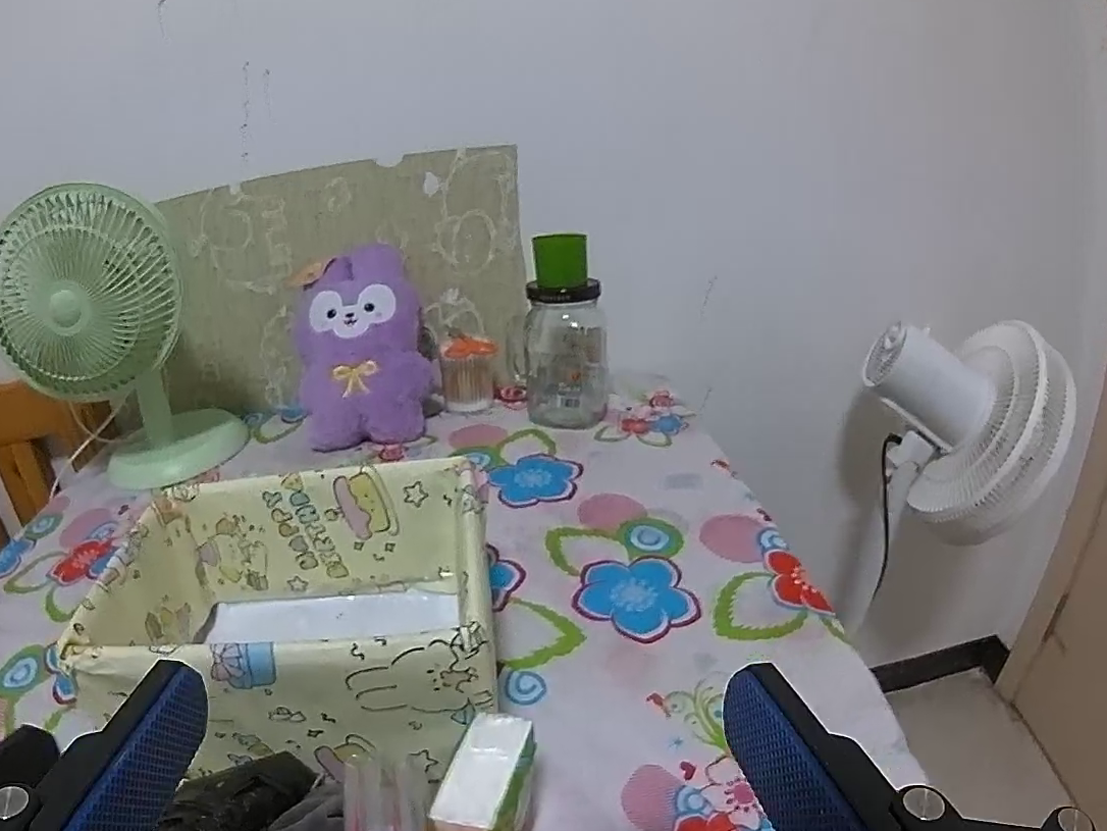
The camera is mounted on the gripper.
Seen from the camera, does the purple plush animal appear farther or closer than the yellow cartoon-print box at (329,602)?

Farther

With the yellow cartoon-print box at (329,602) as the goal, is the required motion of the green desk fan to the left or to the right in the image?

Right

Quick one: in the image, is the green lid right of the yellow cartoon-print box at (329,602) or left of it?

Right

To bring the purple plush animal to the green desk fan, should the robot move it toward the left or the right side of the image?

Left

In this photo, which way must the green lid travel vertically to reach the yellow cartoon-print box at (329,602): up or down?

Down

